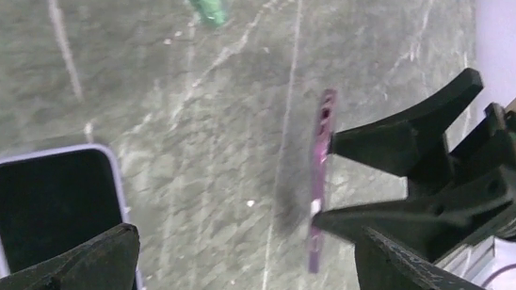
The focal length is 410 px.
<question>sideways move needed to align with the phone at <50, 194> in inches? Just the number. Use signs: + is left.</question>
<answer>+4.6</answer>
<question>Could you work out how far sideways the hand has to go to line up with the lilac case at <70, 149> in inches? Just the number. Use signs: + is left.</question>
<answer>+4.3</answer>
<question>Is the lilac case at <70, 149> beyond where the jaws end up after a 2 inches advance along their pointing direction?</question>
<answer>yes</answer>
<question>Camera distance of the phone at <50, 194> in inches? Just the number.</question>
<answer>9.2</answer>
